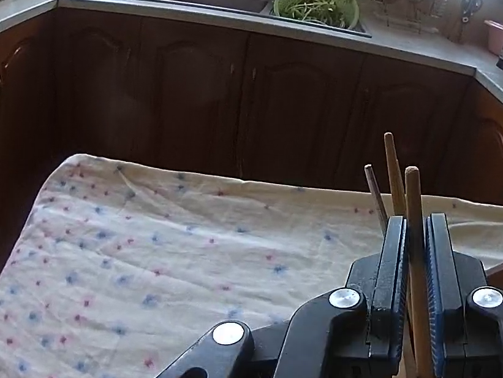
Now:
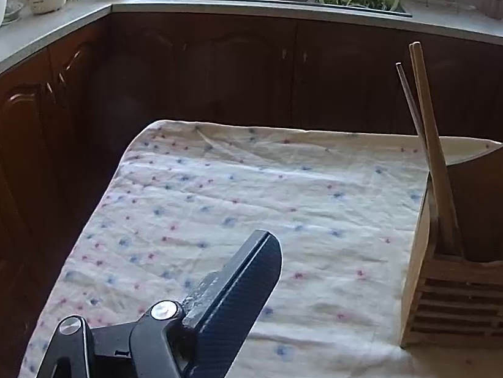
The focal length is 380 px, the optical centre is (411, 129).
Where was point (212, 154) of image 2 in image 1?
[134, 204]
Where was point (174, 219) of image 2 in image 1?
[89, 292]
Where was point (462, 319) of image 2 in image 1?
out of view
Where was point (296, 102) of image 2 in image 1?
[242, 122]
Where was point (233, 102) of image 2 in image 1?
[175, 117]
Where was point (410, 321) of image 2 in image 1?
out of view
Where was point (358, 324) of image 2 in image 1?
out of view
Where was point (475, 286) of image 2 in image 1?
out of view
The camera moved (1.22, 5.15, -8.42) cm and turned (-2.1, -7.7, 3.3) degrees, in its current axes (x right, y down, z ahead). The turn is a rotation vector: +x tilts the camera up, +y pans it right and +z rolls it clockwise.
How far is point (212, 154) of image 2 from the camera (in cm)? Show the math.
Match in image 1: (134, 204)
Lens distortion: too large to triangulate
Depth by eye: about 45.3 cm
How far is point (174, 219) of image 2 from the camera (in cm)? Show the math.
Match in image 1: (89, 292)
Lens distortion: too large to triangulate
Depth by eye: about 34.2 cm
